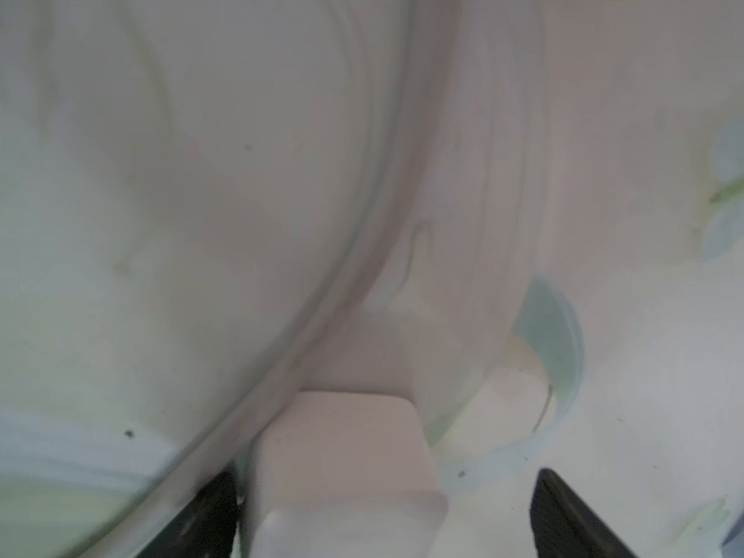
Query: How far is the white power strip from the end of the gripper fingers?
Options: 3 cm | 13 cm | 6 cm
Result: 3 cm
